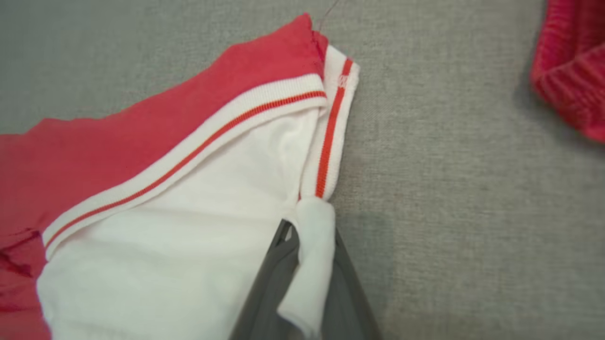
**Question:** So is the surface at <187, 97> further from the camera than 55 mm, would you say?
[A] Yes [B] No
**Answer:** A

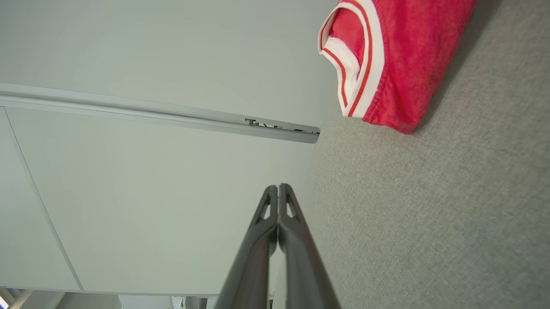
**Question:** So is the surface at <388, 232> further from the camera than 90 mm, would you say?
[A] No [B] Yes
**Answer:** B

